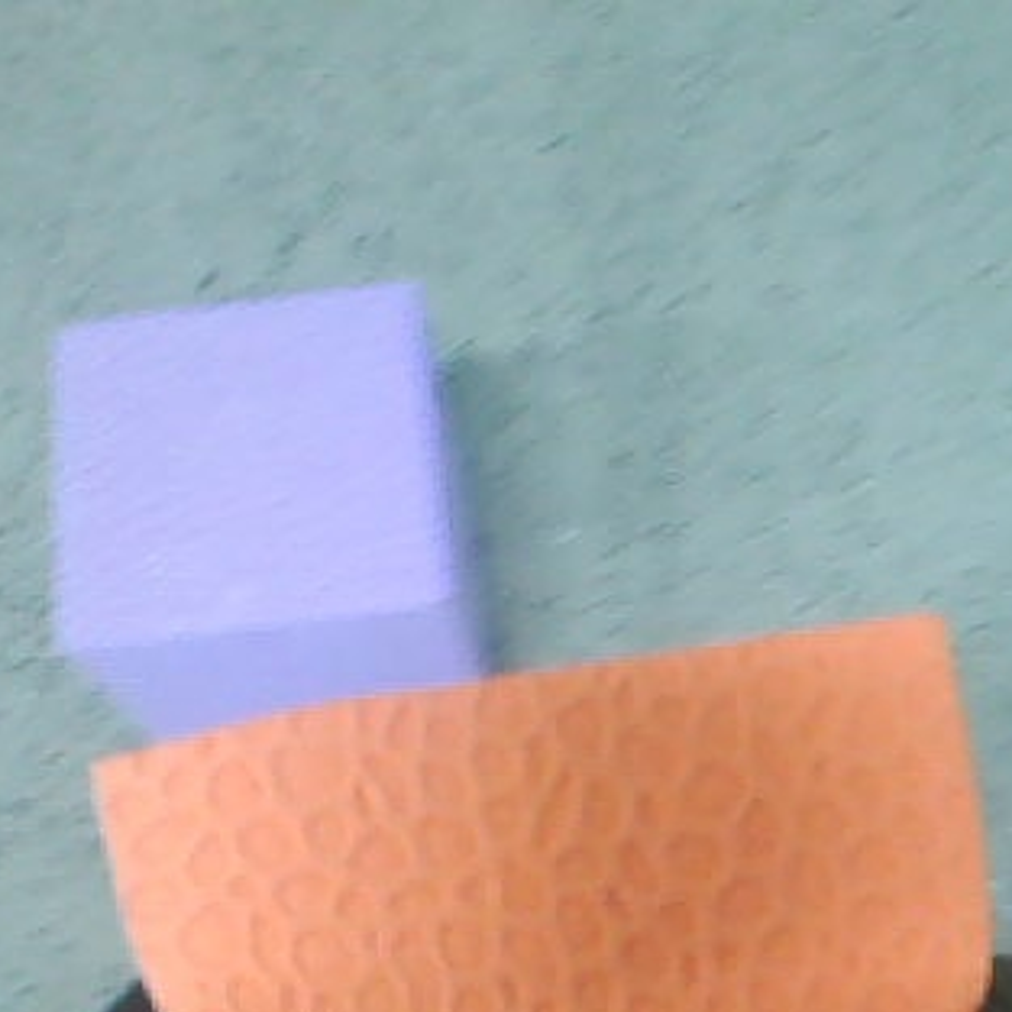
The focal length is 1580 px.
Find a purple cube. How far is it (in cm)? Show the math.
Position in the image: (263, 548)
Endpoints: (57, 541), (450, 479)
Span in the image = √((450 − 57)² + (541 − 479)²) = 398 px
Actual span ≈ 6.3 cm
Depth = focal length × actual span / span in the image = 1580 × 6.3 / 398 = 25.0 cm
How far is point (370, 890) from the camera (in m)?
0.10
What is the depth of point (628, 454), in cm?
32.2
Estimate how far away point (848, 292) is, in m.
0.33
